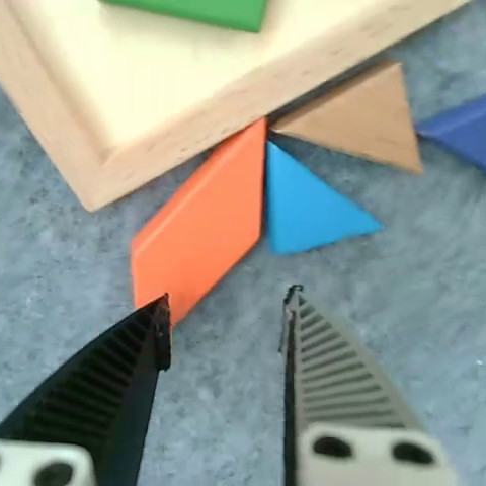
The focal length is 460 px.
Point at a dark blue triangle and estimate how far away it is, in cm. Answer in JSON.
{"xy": [479, 127], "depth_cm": 12.7}
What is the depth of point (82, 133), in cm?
10.3
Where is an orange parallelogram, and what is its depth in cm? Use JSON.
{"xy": [201, 224], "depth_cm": 12.0}
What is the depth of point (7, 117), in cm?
10.5
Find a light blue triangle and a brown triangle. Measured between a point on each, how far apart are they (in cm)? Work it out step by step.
Light blue triangle: at (309, 207), depth ≈ 12.8 cm
Brown triangle: at (352, 116), depth ≈ 11.7 cm
Gap in the image plane ≈ 2.3 cm
Depth gap = 12.8 − 11.7 = 1.1 cm
Distance = √(gap in the image plane² + depth gap²) = √(2.3² + 1.1²) = 2.5 cm
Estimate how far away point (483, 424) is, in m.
0.212
